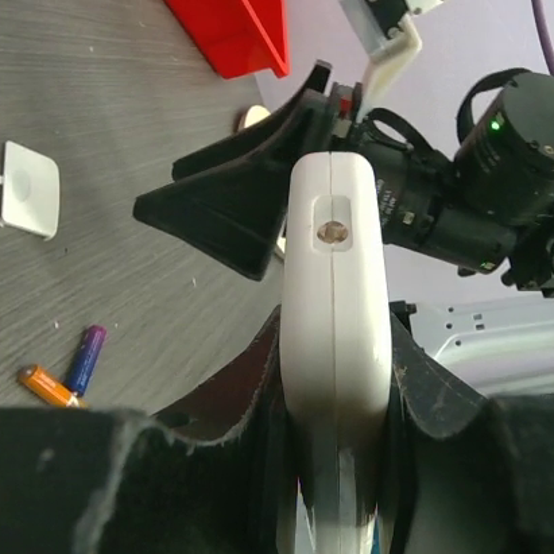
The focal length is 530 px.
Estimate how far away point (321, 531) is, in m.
0.100
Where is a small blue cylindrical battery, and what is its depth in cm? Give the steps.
Location: (78, 379)
Opposite edges: (73, 392), (98, 326)
Span in the image = √((98 - 73)² + (392 - 326)²) = 71 px
Real span ≈ 4.2 cm
Depth = focal length · real span / span in the image = 530 · 4.2 / 71 = 31.4 cm
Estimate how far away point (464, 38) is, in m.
0.729
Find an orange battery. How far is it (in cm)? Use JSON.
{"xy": [33, 376], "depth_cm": 25.8}
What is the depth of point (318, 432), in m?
0.080
